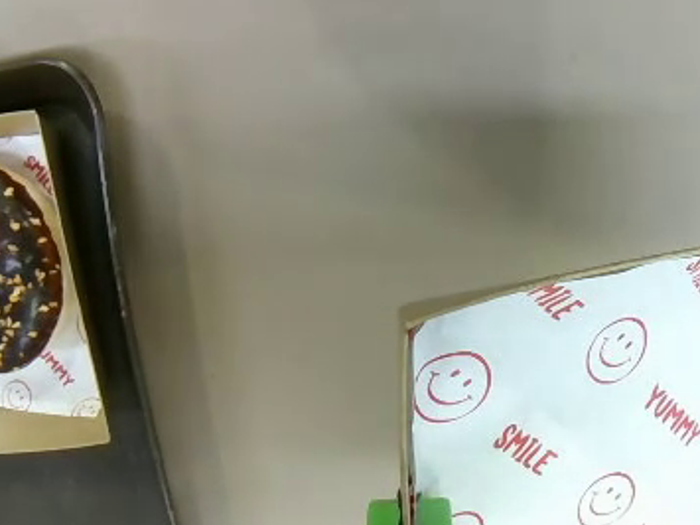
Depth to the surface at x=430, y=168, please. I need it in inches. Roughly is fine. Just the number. 12
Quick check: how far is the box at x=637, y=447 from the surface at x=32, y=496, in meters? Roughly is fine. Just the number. 0.32
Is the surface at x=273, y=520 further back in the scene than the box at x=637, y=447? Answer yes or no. yes
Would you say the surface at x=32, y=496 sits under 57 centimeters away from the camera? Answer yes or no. yes
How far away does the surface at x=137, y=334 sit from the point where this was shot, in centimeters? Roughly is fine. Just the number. 33
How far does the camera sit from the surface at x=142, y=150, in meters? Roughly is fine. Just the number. 0.31
